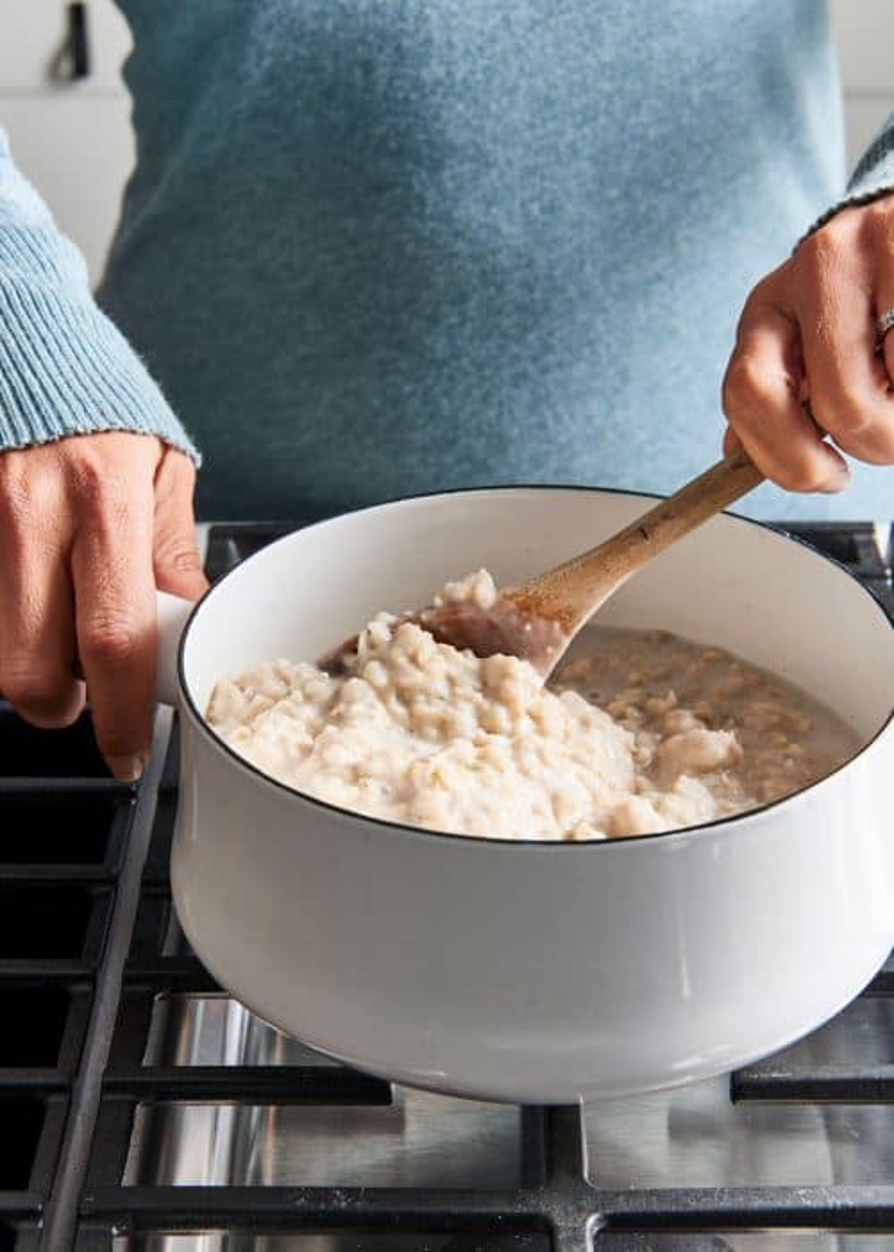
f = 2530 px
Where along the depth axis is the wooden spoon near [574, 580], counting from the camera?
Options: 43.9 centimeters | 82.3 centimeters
82.3 centimeters
